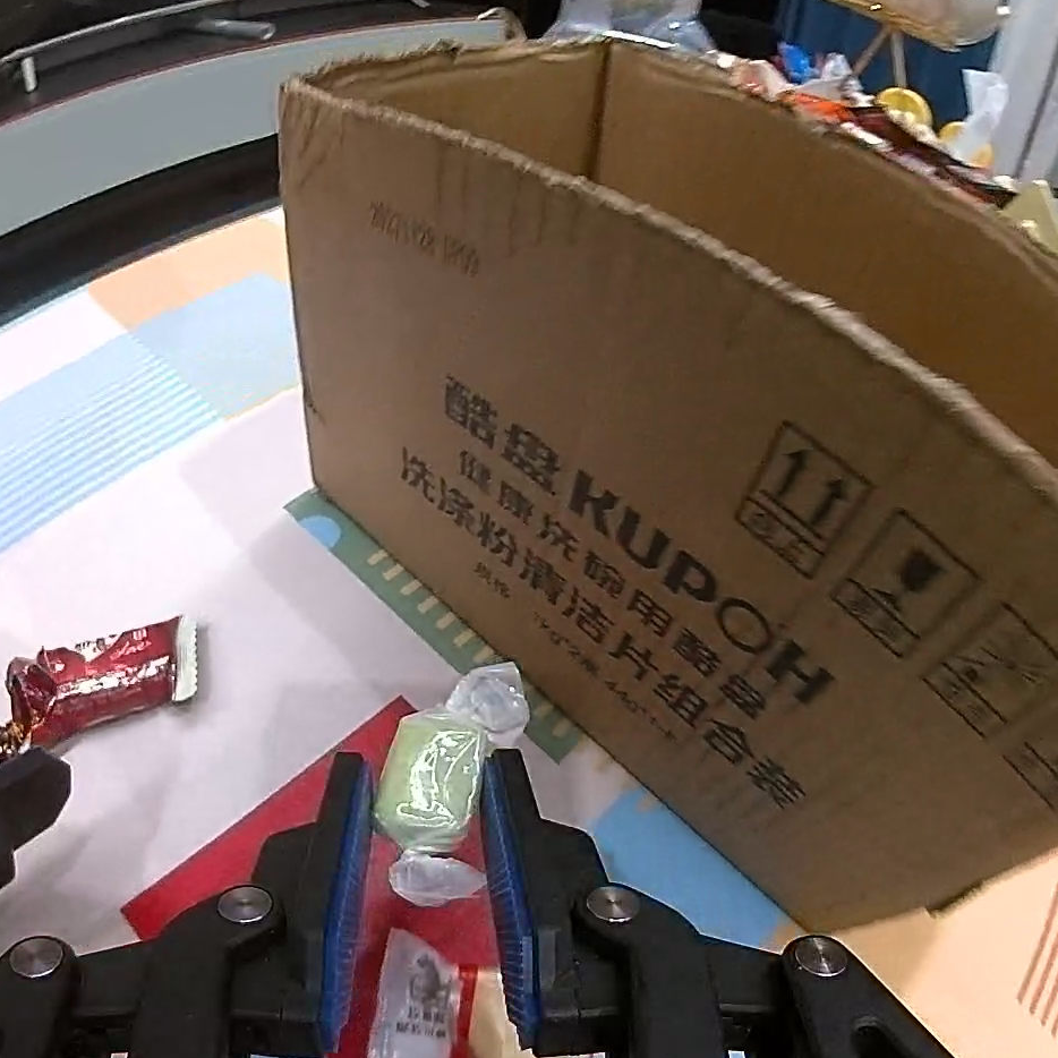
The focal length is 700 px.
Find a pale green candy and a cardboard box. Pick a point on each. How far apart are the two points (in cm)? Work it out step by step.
Pale green candy: pixel (424, 792), depth ~ 11.6 cm
Cardboard box: pixel (833, 501), depth ~ 9.2 cm
Gap in the image plane ~ 7.8 cm
Depth gap = 11.6 - 9.2 = 2.4 cm
Straight-line distance = sqrt(gap in the image plane**2 + depth gap**2) = sqrt(7.8**2 + 2.4**2) = 8.2 cm
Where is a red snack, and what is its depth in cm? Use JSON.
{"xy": [65, 690], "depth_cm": 18.4}
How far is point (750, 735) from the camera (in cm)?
13.8
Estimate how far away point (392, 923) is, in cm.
16.8
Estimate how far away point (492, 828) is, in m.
0.104
